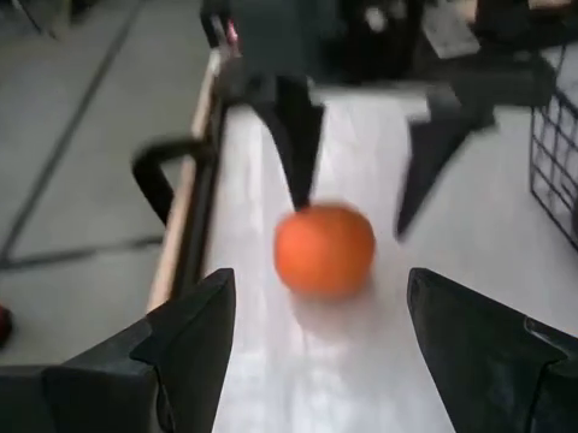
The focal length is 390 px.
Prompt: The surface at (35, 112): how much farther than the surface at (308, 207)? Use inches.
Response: 90.6 in

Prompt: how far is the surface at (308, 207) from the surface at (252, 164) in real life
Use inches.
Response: 7.1 in

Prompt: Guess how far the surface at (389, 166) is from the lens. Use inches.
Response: 15.3 in

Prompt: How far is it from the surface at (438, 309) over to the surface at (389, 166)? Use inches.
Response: 12.5 in

